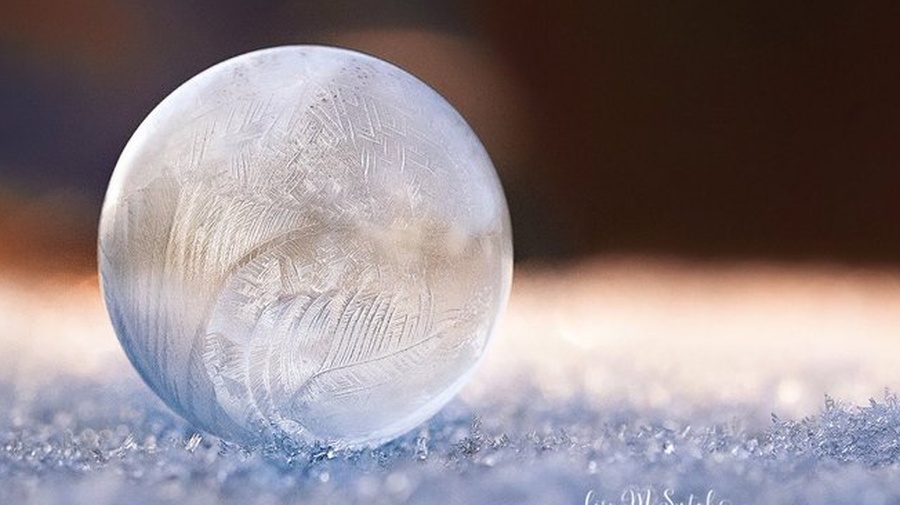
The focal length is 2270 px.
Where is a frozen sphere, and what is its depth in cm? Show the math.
Location: (305, 249)
Endpoints: (104, 215), (508, 284)
Span in the image = √((508 − 104)² + (284 − 215)²) = 410 px
Real span ≈ 4.0 cm
Depth = focal length × real span ÷ span in the image = 2270 × 4.0 ÷ 410 = 22.1 cm
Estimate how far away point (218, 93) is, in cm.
22.4
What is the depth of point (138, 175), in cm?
22.4
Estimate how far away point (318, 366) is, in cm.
22.0
